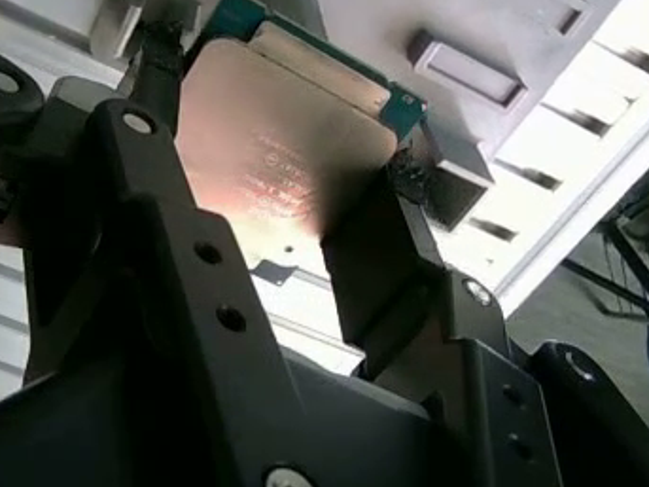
> depth from camera for the spot at (x=80, y=342)
Give it in millimeters. Digits only.
89
> depth from camera for the spot at (x=175, y=33)
Give it in millimeters. Digits only.
142
> depth from camera for the spot at (x=157, y=340)
Give it in millimeters. Digits only.
76
> depth from camera for the spot at (x=538, y=302)
Give it in millimeters. Digits only.
1689
> depth from camera for the spot at (x=296, y=239)
Give it in millimeters. Digits only.
157
> depth from camera for the spot at (x=157, y=158)
Give it in millimeters. Digits only.
99
> I need to know: is the spot at (x=142, y=84) over 180 millimeters from the camera?
No
> Roughly how far is the spot at (x=157, y=340) from the spot at (x=175, y=33) in the actual scene (millimeters)? Digits only.
85
